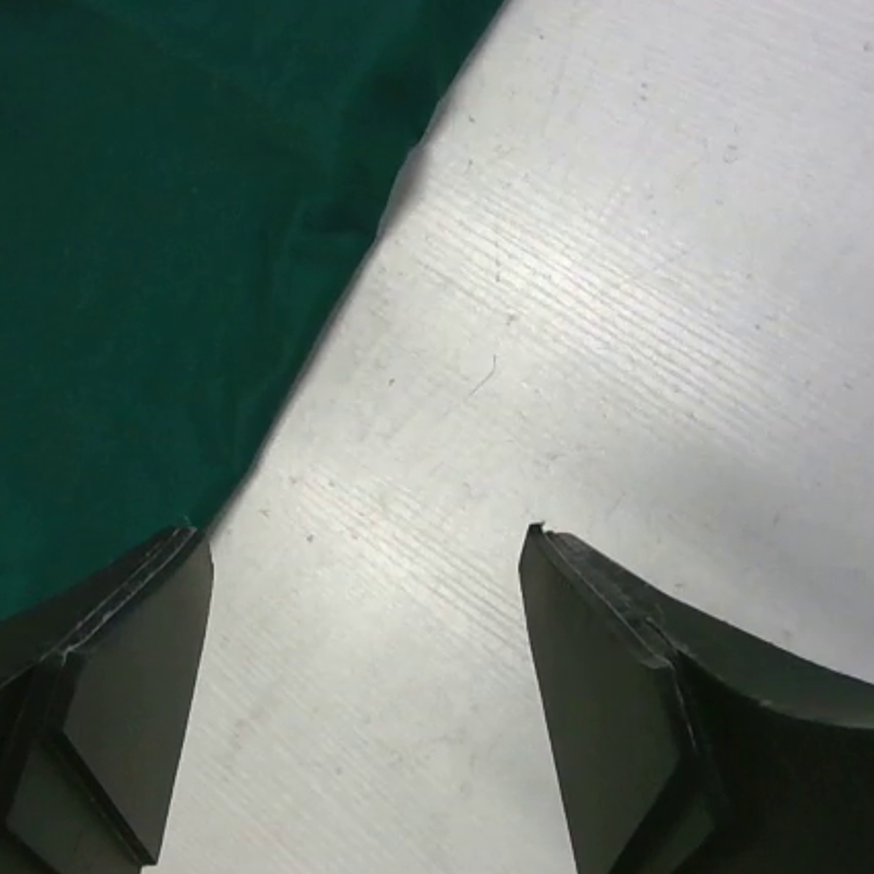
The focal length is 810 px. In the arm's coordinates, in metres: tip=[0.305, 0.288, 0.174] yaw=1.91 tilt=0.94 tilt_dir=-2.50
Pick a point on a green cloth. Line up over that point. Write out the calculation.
Green cloth: at (97, 194)
Going straight down, the gripper lands at: (528, 488)
Offset right in the image ≈ -0.200 m
Offset up in the image ≈ 0.133 m
Image right, in the arm's axes = (cos(yaw), sin(yaw)) = (cos(1.91), sin(1.91)) = (-0.333, 0.943)
Image up, in the arm's axes = (-sin(yaw), cos(yaw)) = (-0.943, -0.333)
Move = offset right × image right + offset up × image up = -0.200 × (-0.333, 0.943) + 0.133 × (-0.943, -0.333) = (-0.059, -0.233) m
New position = tip + move = (0.305, 0.288) + (-0.059, -0.233) = (0.246, 0.055) m
Length of the move = √((-0.059)² + (-0.233)²) = 0.240 m
Already lined up (within 0.02 m)? 0.240 ≥ 0.02, so no
